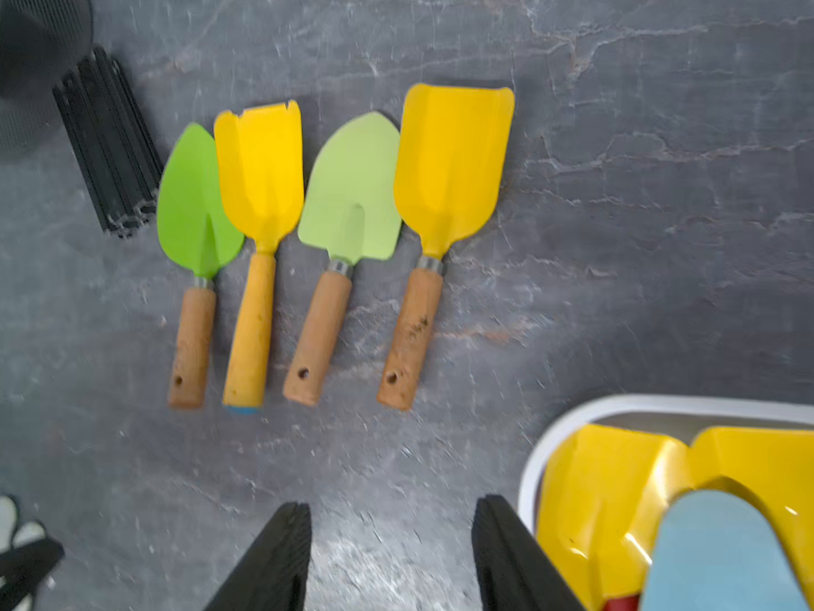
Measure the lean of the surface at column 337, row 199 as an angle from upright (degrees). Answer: 83°.
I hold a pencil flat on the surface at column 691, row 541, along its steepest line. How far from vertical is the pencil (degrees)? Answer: 78°.
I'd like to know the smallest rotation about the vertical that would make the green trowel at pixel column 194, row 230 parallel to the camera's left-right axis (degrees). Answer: 74°.
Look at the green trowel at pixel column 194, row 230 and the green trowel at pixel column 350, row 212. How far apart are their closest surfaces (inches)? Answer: 2.2 in.
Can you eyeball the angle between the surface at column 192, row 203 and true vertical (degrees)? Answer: 66°.
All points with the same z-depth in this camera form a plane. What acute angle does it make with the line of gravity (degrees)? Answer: 75°.
